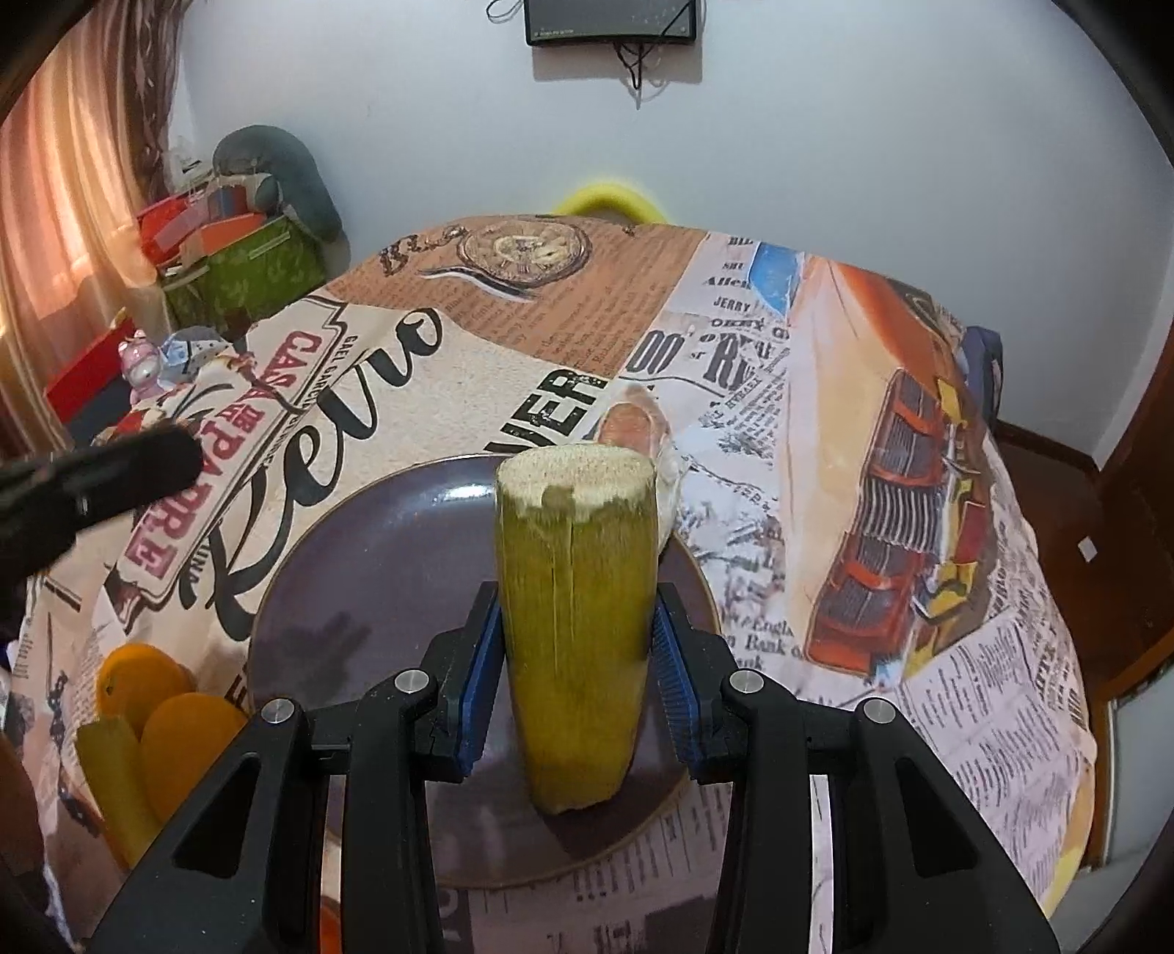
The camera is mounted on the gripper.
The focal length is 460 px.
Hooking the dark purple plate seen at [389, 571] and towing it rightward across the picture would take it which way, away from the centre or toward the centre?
toward the centre
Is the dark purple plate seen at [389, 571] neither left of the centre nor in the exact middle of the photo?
no
